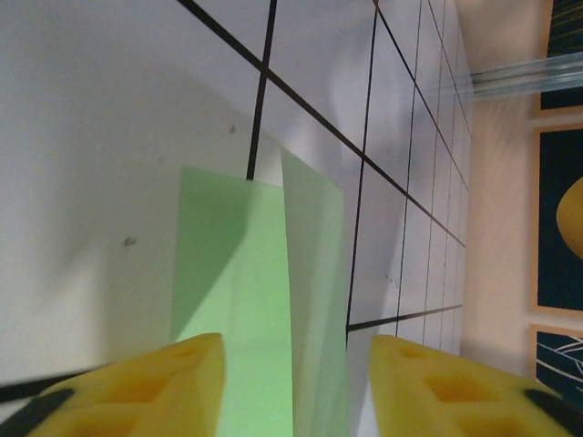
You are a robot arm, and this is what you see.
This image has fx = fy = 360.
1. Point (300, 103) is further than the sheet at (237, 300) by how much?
About 1.2 inches further away.
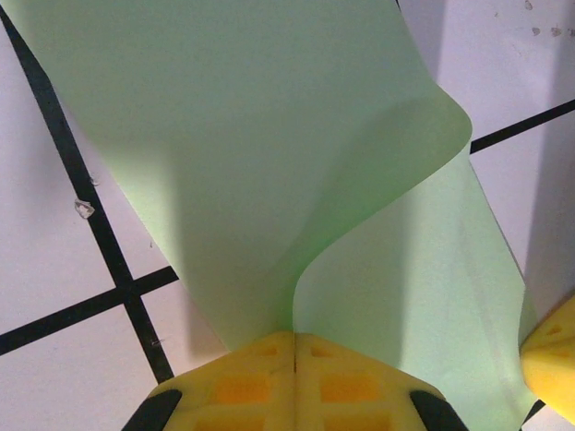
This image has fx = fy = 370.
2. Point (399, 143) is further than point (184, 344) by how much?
About 1.0 inches further away.
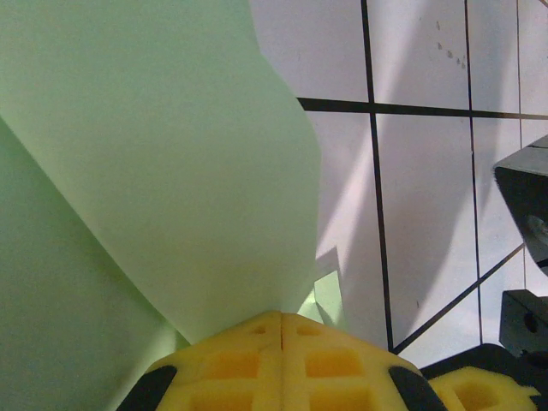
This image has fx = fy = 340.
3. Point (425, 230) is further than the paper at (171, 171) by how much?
About 3.4 inches further away.
